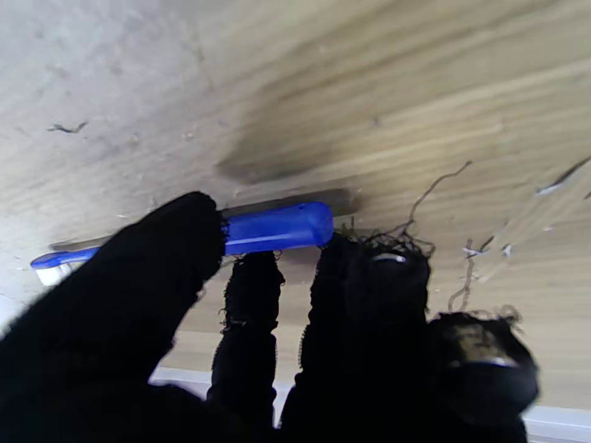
the point at (562, 290)/the point at (61, 22) closer to camera - the point at (61, 22)
distance from camera to the point at (476, 186) - 9.1 cm
the point at (305, 266) to the point at (476, 186) dist - 8.6 cm
the point at (396, 142) distance to camera - 8.5 cm
nearest pick (the point at (305, 266), the point at (183, 167)) - the point at (183, 167)
Distance (the point at (61, 22), the point at (197, 77)) - 3.0 cm
range to the point at (197, 77) - 8.2 cm
